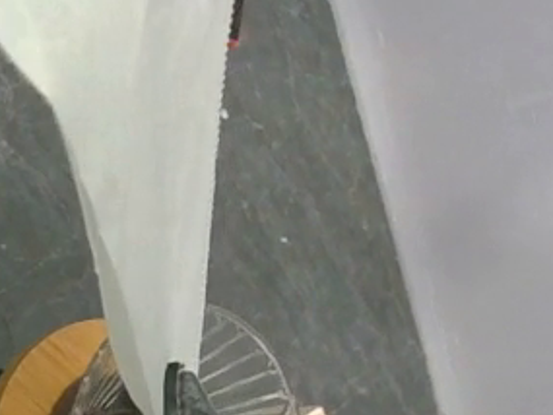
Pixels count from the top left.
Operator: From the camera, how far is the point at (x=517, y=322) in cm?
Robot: About 66.2 cm.
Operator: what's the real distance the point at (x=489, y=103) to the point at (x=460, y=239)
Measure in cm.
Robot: About 10.7 cm.
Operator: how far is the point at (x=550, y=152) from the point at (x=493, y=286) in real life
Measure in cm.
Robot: About 11.0 cm.
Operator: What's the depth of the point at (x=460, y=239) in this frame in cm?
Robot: About 68.8 cm.
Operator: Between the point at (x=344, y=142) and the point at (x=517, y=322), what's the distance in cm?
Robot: About 19.2 cm.
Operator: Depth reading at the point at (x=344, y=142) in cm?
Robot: About 68.3 cm.
